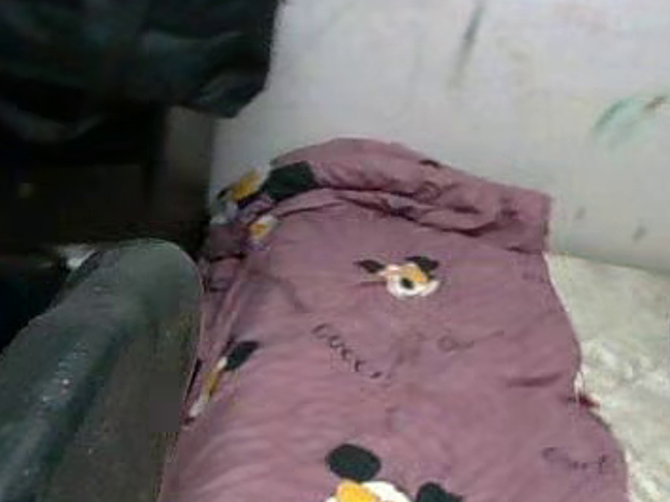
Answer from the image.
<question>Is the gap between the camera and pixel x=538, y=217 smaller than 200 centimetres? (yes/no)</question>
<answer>yes</answer>
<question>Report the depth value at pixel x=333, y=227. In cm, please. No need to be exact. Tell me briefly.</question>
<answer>Pixel x=333, y=227 is at a depth of 124 centimetres.</answer>
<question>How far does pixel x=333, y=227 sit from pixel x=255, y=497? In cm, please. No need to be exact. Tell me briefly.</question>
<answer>Measured in 3D, the distance from pixel x=255, y=497 to pixel x=333, y=227 is 60 centimetres.</answer>
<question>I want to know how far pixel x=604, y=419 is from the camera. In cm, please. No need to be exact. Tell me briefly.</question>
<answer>The z-distance from the camera to pixel x=604, y=419 is 93 centimetres.</answer>
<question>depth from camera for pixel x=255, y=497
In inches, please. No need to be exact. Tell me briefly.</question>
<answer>In camera coordinates, pixel x=255, y=497 has a depth of 28 inches.</answer>
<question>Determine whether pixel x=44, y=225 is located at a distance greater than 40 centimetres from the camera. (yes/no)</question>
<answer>yes</answer>
